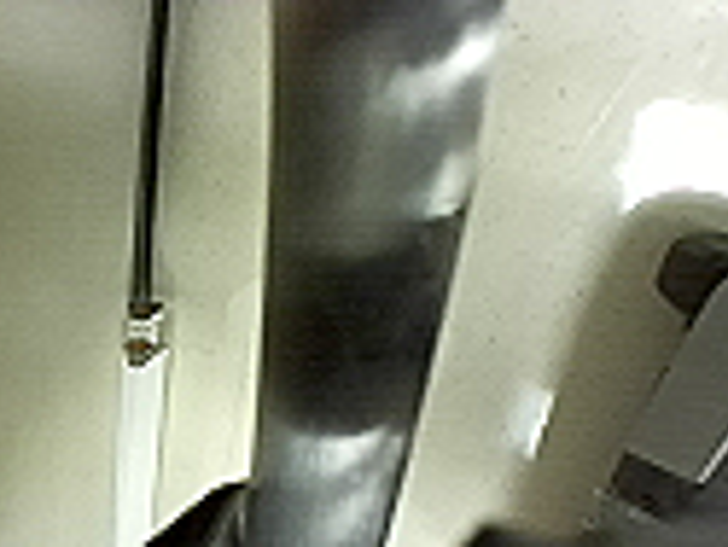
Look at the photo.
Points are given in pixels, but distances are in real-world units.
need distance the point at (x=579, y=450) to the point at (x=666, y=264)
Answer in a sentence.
The distance from the point at (x=579, y=450) to the point at (x=666, y=264) is 0.315 meters.
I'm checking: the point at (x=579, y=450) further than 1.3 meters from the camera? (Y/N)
N
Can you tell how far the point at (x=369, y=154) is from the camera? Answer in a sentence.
The point at (x=369, y=154) is at a depth of 0.127 meters.
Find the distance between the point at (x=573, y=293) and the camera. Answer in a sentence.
By my estimate, the point at (x=573, y=293) is 0.692 meters from the camera.
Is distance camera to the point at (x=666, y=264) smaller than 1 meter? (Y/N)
Y
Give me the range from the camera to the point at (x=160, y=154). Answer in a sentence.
The distance between the lens and the point at (x=160, y=154) is 0.720 meters.
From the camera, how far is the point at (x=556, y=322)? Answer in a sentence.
By my estimate, the point at (x=556, y=322) is 0.711 meters from the camera.
